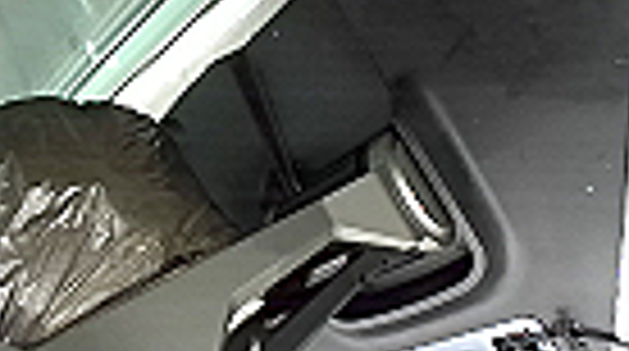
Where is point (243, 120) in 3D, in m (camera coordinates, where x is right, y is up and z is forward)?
(-0.096, 0.075, 0.565)

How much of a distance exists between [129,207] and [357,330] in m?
0.303

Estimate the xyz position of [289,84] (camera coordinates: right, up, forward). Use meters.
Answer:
(-0.031, 0.114, 0.516)

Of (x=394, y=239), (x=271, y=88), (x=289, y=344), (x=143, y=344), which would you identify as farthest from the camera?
(x=271, y=88)

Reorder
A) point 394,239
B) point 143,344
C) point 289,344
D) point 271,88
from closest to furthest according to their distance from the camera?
point 143,344 → point 289,344 → point 394,239 → point 271,88

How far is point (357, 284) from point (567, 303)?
22.2 cm

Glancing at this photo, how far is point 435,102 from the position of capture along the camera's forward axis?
16.15 inches

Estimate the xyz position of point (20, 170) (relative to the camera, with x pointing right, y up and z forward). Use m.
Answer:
(-0.197, 0.003, 0.284)

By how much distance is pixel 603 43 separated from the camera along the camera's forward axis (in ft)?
1.100

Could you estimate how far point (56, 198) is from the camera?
0.283 metres

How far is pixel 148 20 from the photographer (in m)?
0.895

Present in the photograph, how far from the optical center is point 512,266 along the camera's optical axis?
389mm

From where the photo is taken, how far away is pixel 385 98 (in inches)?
17.21

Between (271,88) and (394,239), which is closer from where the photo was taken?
(394,239)

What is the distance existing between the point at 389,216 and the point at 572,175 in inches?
6.76

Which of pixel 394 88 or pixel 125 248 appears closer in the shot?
pixel 125 248

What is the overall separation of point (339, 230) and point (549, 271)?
8.63 inches

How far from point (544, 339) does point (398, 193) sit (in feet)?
0.697

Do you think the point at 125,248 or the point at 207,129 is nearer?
the point at 125,248

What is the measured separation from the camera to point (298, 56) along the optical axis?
503mm

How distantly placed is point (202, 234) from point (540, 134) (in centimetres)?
30.7

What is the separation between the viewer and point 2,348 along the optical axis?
160 mm

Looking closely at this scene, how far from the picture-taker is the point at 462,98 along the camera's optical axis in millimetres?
397
